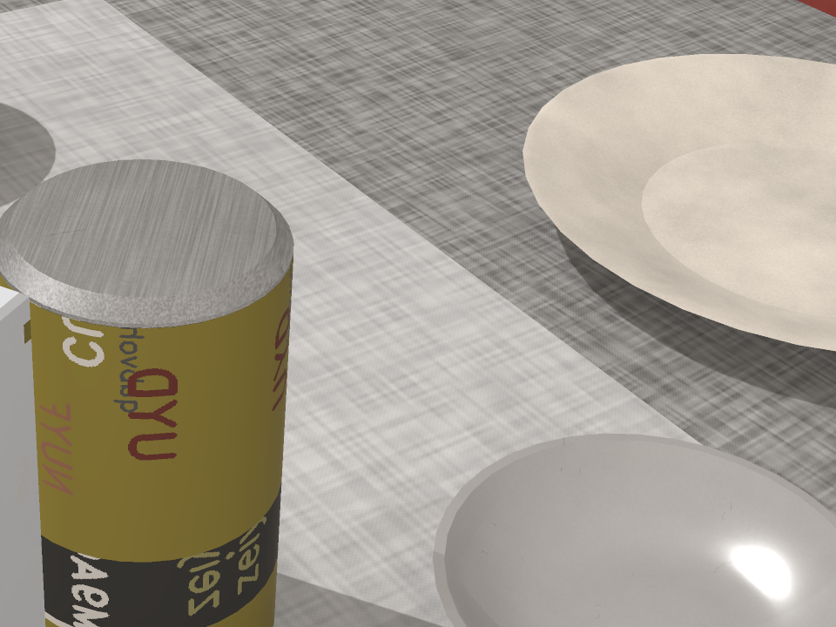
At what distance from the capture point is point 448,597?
0.428m

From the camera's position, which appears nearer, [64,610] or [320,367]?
[64,610]

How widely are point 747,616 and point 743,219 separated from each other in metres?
0.215

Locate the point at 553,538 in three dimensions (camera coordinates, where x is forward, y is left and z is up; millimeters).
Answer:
(476, -38, -62)

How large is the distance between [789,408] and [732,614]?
0.351 feet

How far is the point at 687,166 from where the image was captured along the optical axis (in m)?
0.671

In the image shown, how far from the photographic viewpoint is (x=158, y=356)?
1.175 ft

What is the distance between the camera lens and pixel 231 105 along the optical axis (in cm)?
68.8

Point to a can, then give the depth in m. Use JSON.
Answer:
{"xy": [155, 391], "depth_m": 0.363}

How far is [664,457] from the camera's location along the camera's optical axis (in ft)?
1.601

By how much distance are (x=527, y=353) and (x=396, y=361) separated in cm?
4.4

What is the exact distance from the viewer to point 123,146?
2.144ft

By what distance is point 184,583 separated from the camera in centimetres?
39.6

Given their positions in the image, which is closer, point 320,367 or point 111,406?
point 111,406

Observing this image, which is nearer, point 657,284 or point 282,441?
point 282,441

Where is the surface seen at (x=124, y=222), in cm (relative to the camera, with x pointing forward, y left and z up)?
(37.7, 6.5, 2.0)

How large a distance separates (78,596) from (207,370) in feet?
0.234

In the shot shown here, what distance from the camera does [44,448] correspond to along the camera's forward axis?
0.378m
